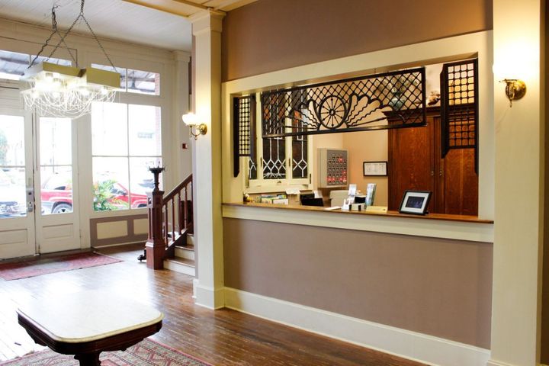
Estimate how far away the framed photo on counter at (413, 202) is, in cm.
351.4
